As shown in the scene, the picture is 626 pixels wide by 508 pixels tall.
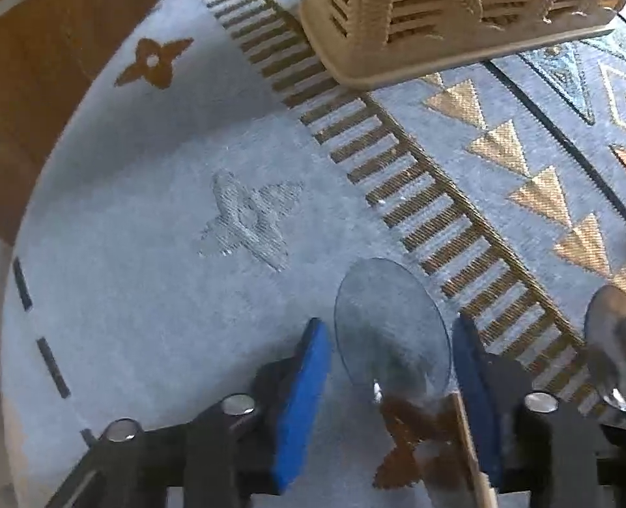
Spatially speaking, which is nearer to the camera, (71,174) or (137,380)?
(137,380)

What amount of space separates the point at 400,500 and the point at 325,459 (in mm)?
30

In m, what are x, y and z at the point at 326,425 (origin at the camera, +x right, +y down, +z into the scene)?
(0.002, 0.057, 0.126)

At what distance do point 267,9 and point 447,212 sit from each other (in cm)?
13.8

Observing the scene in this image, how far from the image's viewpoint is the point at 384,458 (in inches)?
4.77

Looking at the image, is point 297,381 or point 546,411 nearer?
point 546,411

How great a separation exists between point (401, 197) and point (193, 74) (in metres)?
0.112

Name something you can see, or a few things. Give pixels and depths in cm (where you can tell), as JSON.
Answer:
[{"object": "patterned cloth", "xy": [167, 268], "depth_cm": 14.4}, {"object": "clear spoon", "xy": [393, 328]}]

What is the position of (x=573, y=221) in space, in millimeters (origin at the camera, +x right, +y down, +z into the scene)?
(105, -13, 138)

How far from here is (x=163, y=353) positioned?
136 millimetres

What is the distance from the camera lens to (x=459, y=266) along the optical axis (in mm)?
137

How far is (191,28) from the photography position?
0.583 feet

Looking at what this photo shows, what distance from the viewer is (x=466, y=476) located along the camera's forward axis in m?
0.116

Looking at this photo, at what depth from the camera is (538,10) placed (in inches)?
5.33

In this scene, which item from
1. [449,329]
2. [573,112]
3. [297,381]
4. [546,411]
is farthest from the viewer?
[573,112]

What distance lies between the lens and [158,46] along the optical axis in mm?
176

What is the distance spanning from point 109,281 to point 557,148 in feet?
0.640

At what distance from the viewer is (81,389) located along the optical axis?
0.134 m
